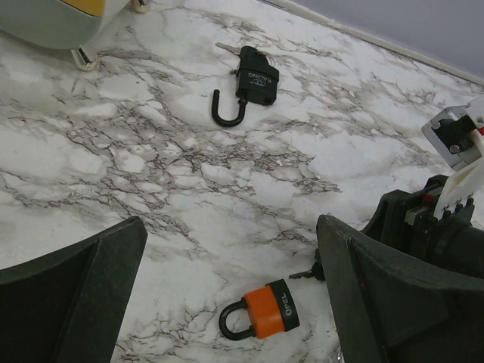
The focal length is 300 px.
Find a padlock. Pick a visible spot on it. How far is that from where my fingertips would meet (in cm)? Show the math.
Where the fingertips would meet: pixel (230, 222), depth ≈ 14.9 cm
Padlock: pixel (269, 305), depth ≈ 27.5 cm
Ahead = object depth − fingertip depth = 27.5 − 14.9 = 12.6 cm
Right of the fingertips ≈ 3.0 cm
Down from the fingertips ≈ 9.3 cm
Distance = √(ahead² + right² + down²) = √(12.6² + 3.0² + 9.3²) = 15.9 cm
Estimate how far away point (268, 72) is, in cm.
39.1
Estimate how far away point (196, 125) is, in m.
0.353
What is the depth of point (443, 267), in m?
0.203
